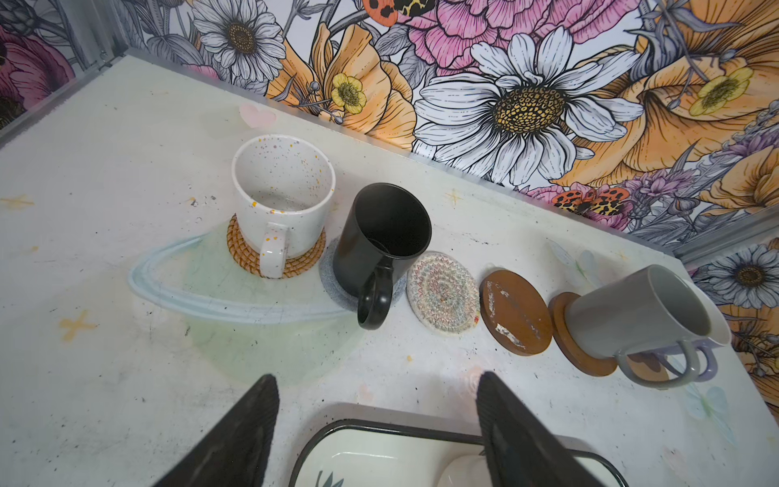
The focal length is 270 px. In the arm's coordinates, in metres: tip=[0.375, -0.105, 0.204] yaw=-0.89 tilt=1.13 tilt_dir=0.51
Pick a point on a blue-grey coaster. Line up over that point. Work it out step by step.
Blue-grey coaster: at (331, 282)
Going straight down, the gripper lands at: (306, 428)
Offset right in the image: about 0.008 m
Offset up in the image: about 0.129 m
Image right, in the arm's axes = (cos(yaw), sin(yaw)) = (cos(-0.89), sin(-0.89)) = (0.629, -0.777)
Image up, in the arm's axes = (-sin(yaw), cos(yaw)) = (0.777, 0.629)
Move = offset right * image right + offset up * image up = 0.008 * (0.629, -0.777) + 0.129 * (0.777, 0.629) = (0.105, 0.075) m
New position = tip + move = (0.375, -0.105) + (0.105, 0.075) = (0.480, -0.030) m
Distance to move = sqrt(0.105^2 + 0.075^2) = 0.129 m
Lined up already (within 0.02 m)? 0.129 >= 0.02, so no
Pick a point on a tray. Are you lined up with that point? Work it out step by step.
Tray: at (379, 447)
Going straight down, the gripper lands at: (306, 428)
Offset right in the image: about 0.064 m
Offset up in the image: about -0.013 m
Image right, in the arm's axes = (cos(yaw), sin(yaw)) = (cos(-0.89), sin(-0.89)) = (0.629, -0.777)
Image up, in the arm's axes = (-sin(yaw), cos(yaw)) = (0.777, 0.629)
Move = offset right * image right + offset up * image up = 0.064 * (0.629, -0.777) + (-0.013) * (0.777, 0.629) = (0.030, -0.058) m
New position = tip + move = (0.375, -0.105) + (0.030, -0.058) = (0.405, -0.163) m
Distance to move = sqrt(0.030^2 + (-0.058)^2) = 0.065 m
Lined up (within 0.02 m)? 0.065 >= 0.02, so no
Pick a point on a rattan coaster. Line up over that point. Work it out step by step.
Rattan coaster: at (244, 253)
Going straight down, the gripper lands at: (306, 428)
Offset right in the image: about -0.087 m
Offset up in the image: about 0.147 m
Image right, in the arm's axes = (cos(yaw), sin(yaw)) = (cos(-0.89), sin(-0.89)) = (0.629, -0.777)
Image up, in the arm's axes = (-sin(yaw), cos(yaw)) = (0.777, 0.629)
Move = offset right * image right + offset up * image up = -0.087 * (0.629, -0.777) + 0.147 * (0.777, 0.629) = (0.059, 0.160) m
New position = tip + move = (0.375, -0.105) + (0.059, 0.160) = (0.434, 0.055) m
Distance to move = sqrt(0.059^2 + 0.160^2) = 0.171 m
Lined up already (within 0.02 m)? 0.171 >= 0.02, so no
